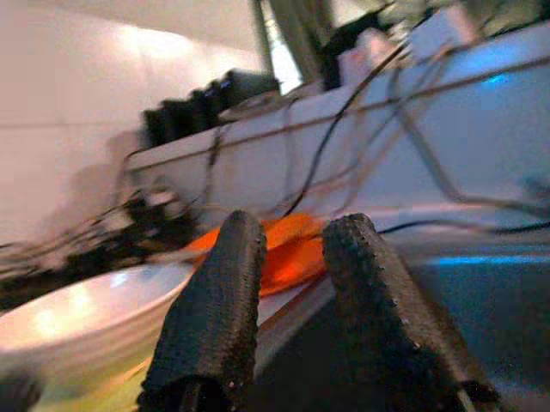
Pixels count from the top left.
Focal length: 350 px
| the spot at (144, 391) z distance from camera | 0.06 meters |
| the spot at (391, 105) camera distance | 0.47 meters |
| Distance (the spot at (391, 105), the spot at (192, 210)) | 0.51 meters |
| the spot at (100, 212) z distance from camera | 0.85 meters |
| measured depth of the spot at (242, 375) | 0.06 meters |
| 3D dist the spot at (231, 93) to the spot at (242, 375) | 0.69 meters |
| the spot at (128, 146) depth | 0.91 meters |
